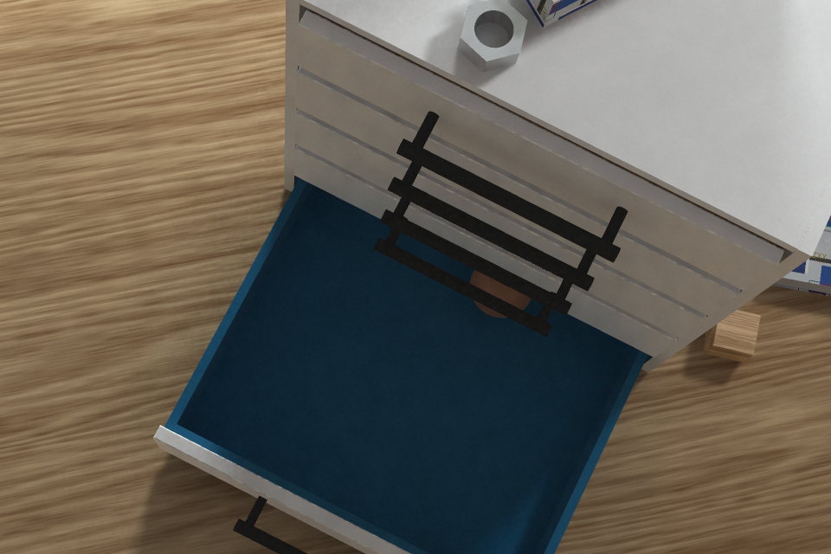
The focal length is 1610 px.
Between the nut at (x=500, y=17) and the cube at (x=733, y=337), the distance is 0.53 meters.
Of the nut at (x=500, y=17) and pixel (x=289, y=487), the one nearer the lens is the nut at (x=500, y=17).
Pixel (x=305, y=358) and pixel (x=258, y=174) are 0.18 meters apart.
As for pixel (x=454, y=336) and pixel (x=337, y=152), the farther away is pixel (x=454, y=336).
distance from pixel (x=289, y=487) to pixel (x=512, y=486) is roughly 0.21 meters
